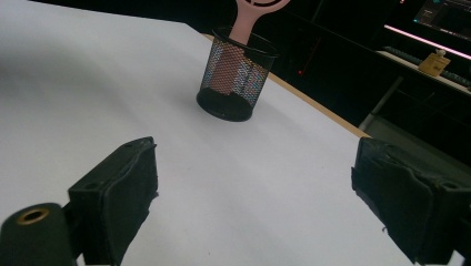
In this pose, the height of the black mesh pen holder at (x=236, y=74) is 97 millimetres.
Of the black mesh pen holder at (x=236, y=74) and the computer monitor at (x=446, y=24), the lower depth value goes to the black mesh pen holder.
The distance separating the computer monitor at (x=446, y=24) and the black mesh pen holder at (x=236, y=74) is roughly 1523 millimetres.
